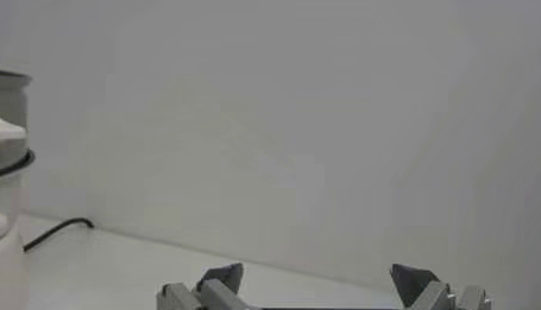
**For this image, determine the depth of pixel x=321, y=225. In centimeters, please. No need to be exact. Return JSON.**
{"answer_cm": 52}

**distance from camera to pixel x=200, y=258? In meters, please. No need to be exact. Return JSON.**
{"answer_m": 0.55}

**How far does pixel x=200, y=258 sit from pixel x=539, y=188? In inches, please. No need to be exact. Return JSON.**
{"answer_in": 18}

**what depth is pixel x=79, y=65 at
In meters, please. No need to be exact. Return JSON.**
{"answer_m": 0.59}

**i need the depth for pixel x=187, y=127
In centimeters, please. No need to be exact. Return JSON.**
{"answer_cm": 56}

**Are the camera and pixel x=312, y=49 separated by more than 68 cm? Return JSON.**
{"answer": false}

